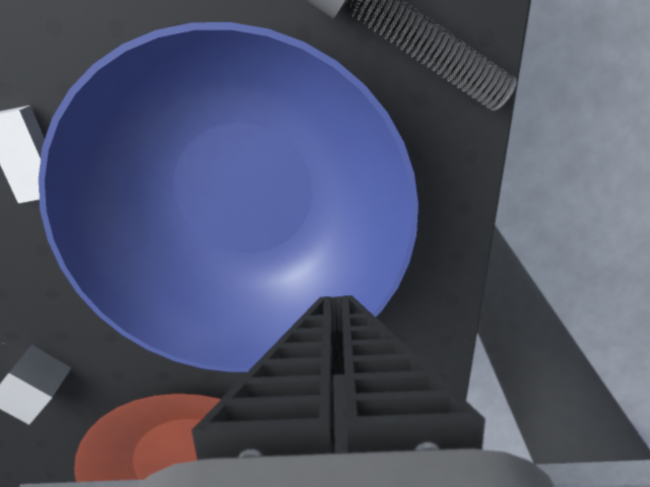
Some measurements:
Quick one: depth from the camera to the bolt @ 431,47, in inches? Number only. 10.5
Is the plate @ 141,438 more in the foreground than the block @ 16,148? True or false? False.
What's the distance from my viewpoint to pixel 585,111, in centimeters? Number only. 113.7
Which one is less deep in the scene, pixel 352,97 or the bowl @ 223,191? pixel 352,97
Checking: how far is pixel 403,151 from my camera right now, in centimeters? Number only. 26.2
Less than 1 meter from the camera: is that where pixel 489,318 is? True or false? True.
